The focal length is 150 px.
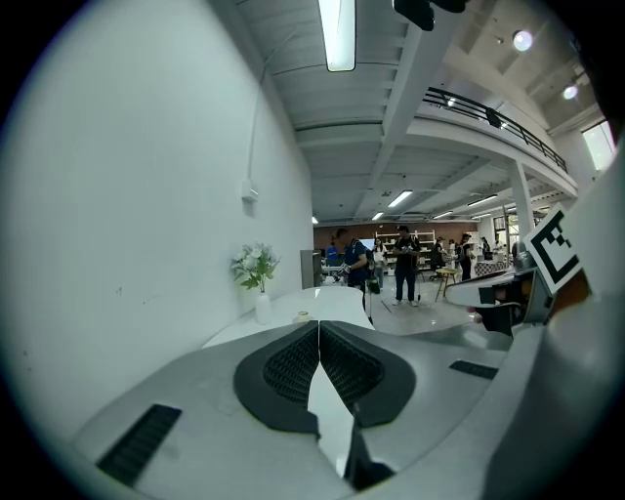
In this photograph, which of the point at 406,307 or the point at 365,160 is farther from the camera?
the point at 406,307

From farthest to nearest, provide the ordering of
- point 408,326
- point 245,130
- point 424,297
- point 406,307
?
point 424,297, point 406,307, point 408,326, point 245,130

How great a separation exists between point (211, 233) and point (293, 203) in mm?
1083

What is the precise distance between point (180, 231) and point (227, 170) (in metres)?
0.329

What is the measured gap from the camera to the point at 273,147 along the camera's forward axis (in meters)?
0.954

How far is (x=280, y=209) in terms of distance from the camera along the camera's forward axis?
1.098 m

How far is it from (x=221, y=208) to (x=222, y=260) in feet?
0.640

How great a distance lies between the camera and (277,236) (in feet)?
3.379

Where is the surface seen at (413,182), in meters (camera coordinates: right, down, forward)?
(2.392, -1.640, 2.999)

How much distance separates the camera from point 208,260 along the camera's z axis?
1.415 ft

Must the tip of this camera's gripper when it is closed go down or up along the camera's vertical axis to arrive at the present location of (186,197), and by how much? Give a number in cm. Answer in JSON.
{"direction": "up", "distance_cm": 20.7}

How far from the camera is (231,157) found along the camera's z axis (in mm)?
530

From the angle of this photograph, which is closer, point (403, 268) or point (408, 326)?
point (408, 326)

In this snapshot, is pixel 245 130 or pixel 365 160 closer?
pixel 245 130

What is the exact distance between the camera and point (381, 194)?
3632mm

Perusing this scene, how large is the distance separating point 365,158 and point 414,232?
3.358 meters

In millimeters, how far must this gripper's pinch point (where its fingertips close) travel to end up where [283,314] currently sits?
566

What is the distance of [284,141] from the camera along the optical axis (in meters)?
1.176

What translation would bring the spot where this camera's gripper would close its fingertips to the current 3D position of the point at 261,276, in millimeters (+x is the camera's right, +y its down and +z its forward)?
(-216, 52, 444)

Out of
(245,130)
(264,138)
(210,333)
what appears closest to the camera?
(210,333)

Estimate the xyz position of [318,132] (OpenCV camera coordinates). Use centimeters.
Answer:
(5.5, -147.0, 156.0)

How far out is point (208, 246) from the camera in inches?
17.14

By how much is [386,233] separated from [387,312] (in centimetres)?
269.9

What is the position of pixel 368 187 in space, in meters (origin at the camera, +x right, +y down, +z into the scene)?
(1.264, -1.447, 3.190)

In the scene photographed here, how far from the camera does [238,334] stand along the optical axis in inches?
17.04

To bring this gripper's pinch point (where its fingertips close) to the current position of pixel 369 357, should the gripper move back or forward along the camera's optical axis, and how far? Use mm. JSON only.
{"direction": "back", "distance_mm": 51}

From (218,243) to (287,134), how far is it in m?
1.395
